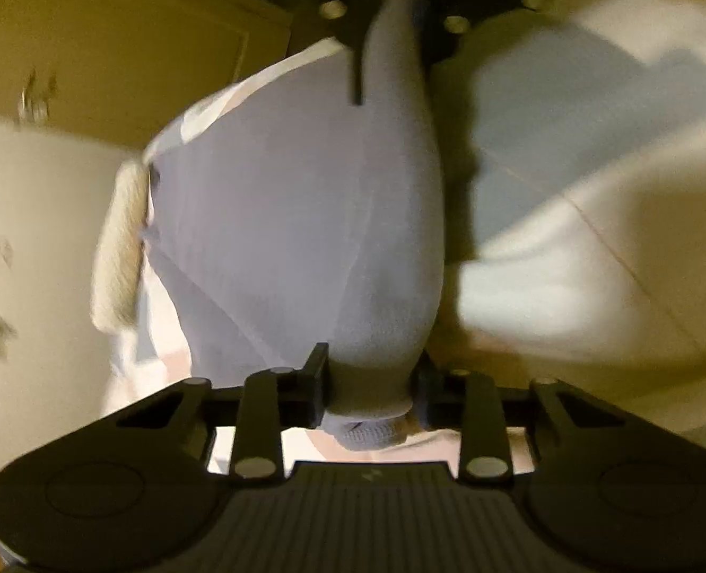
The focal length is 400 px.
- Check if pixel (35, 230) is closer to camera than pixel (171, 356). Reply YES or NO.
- NO
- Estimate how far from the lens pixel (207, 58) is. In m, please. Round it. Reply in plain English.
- 1.27 metres.
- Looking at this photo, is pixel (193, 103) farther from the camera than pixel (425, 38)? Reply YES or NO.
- YES
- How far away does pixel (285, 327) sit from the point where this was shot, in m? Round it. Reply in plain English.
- Its depth is about 0.20 metres.
